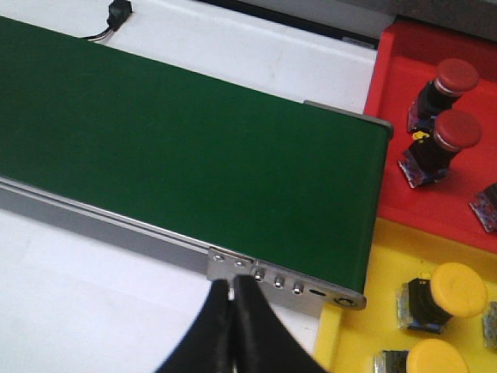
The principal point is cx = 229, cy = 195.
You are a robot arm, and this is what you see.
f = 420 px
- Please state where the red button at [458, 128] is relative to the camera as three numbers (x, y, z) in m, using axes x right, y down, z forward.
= [0.187, -0.055, 0.348]
